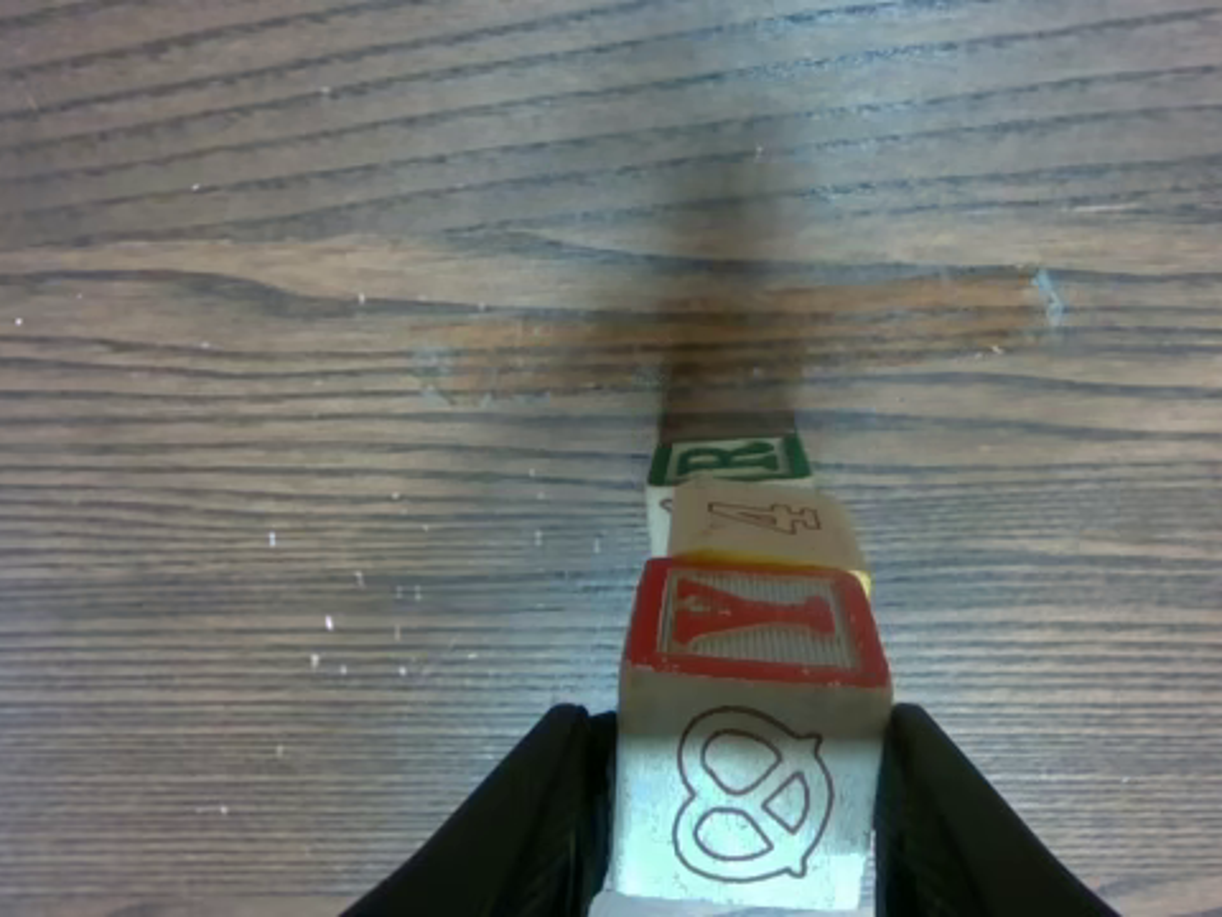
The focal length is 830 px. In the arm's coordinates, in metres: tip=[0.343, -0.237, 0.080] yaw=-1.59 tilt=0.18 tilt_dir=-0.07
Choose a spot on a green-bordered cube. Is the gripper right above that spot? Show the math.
Green-bordered cube: pixel (767, 459)
Spot straight below the gripper: (708, 754)
Error right in the image ≈ 0.012 m
Error up in the image ≈ 0.014 m
Image right, in the arm's axes = (cos(yaw), sin(yaw)) = (cos(-1.59), sin(-1.59)) = (-0.019, -1.000)
Image up, in the arm's axes = (-sin(yaw), cos(yaw)) = (1.000, -0.019)
Move = error right · image right + error up · image up = 0.012 · (-0.019, -1.000) + 0.014 · (1.000, -0.019) = (0.014, -0.012) m
Target = tip + move = (0.343, -0.237) + (0.014, -0.012) = (0.357, -0.249) m
Length of the move = √(0.014² + (-0.012)²) = 0.018 m
Lined up (within 0.02 m)? 0.018 < 0.02, so yes
